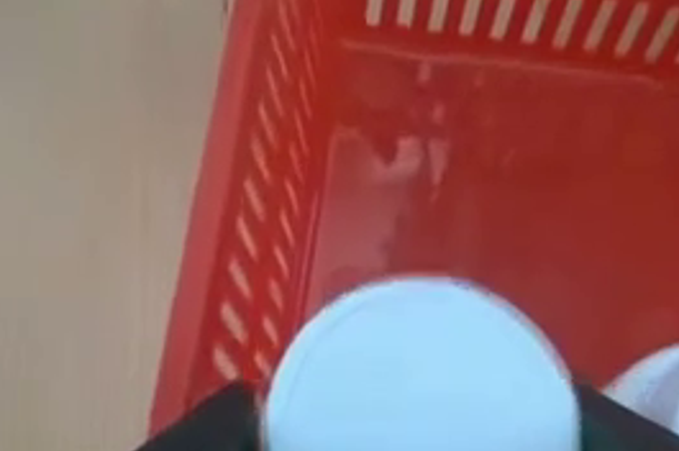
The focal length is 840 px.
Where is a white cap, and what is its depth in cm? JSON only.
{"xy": [418, 411], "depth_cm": 9.3}
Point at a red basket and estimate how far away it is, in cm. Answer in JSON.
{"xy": [590, 93], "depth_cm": 19.0}
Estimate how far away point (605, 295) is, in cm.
17.4
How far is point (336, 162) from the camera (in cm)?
18.3
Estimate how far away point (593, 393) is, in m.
0.106
